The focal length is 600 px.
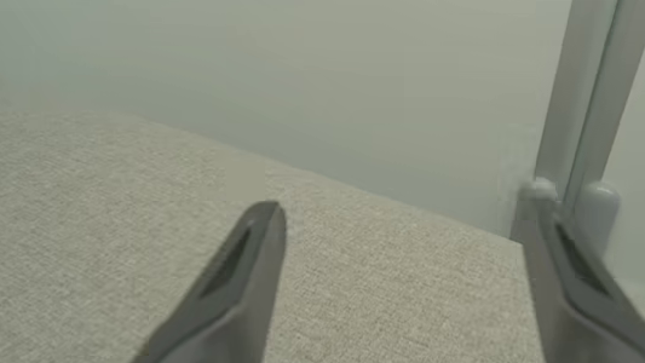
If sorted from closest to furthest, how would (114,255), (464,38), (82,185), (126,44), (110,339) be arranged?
(110,339) < (114,255) < (82,185) < (464,38) < (126,44)

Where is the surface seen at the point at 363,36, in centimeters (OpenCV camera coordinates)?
(4.3, -14.7, 60.2)

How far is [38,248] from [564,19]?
0.437 m

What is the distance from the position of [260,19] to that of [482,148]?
0.911ft

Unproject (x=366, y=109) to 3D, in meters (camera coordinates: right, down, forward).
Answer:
(0.048, -0.078, 0.643)

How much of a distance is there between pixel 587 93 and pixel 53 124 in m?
0.434

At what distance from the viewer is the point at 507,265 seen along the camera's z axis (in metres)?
0.295

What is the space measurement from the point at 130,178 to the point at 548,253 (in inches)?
11.36

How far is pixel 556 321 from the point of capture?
0.270 ft

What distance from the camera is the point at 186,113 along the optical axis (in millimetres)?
783

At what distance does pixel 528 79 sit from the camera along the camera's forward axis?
0.538 meters

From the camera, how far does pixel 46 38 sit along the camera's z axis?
84.4cm

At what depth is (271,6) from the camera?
25.16 inches

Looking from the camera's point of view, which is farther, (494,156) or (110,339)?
(494,156)

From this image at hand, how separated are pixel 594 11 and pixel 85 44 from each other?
2.093 feet

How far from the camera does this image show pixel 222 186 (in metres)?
0.340

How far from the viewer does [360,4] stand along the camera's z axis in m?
0.586

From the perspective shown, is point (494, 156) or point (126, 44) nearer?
point (494, 156)

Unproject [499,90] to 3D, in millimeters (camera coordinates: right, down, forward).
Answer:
(170, -88, 557)

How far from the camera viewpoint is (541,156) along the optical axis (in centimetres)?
56.9

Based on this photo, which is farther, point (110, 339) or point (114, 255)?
point (114, 255)

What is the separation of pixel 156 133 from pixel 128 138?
0.062 ft

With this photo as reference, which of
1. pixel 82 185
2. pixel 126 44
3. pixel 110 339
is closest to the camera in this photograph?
pixel 110 339
